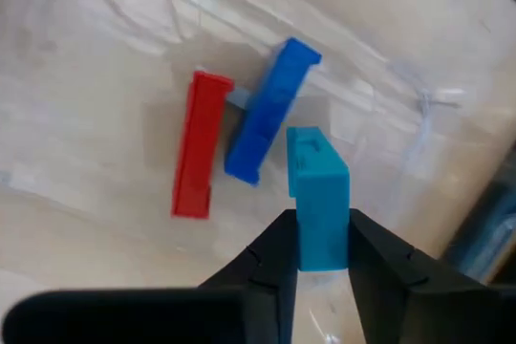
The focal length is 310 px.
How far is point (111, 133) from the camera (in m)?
0.153
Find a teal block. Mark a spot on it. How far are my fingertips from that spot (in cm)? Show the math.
Where the fingertips would meet: at (324, 224), depth ~ 10.9 cm
Teal block: at (317, 192), depth ~ 9.1 cm
Ahead = object depth - fingertip depth = 9.1 - 10.9 = -1.8 cm
Right of the fingertips ~ -0.4 cm
Down from the fingertips ~ -1.2 cm
Distance = sqrt(ahead**2 + right**2 + down**2) = sqrt((-1.8)**2 + (-0.4)**2 + (-1.2)**2) = 2.2 cm
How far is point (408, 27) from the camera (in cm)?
16.7
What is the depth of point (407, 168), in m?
0.192
